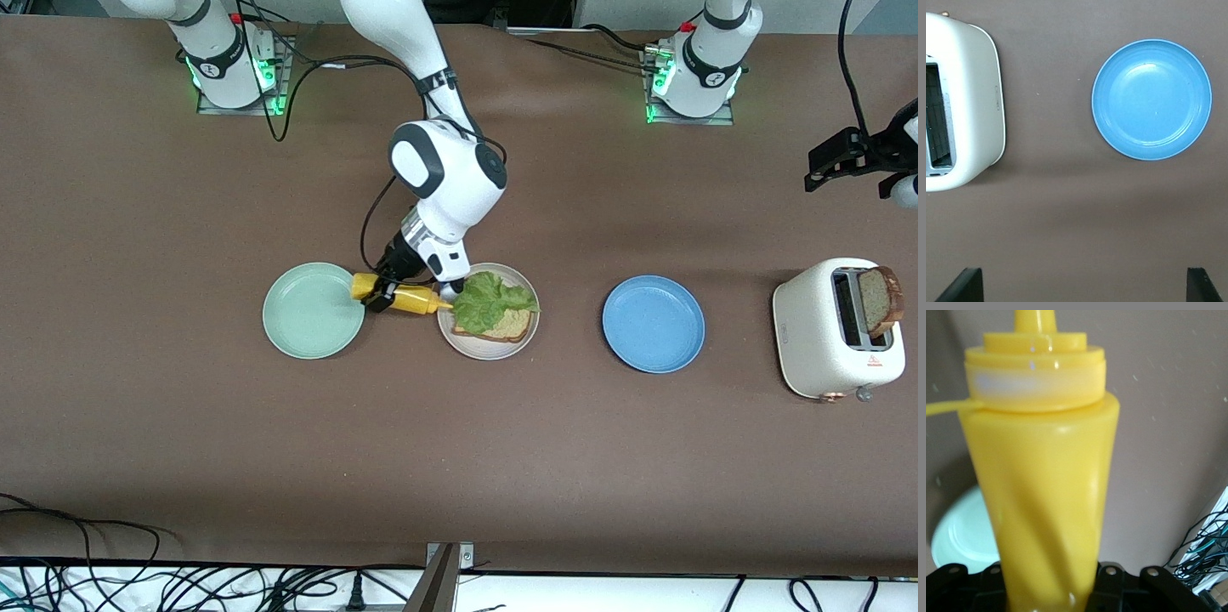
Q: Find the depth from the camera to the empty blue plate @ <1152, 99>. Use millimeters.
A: 574
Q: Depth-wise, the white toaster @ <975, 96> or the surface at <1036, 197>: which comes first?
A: white toaster @ <975, 96>
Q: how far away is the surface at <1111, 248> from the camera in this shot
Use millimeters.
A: 641
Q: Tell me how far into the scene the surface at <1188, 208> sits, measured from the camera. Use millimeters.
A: 618
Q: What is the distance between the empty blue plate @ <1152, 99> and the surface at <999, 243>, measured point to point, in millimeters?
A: 379
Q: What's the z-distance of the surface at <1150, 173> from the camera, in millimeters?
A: 608
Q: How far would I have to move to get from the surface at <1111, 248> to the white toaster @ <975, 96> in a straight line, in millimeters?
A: 369
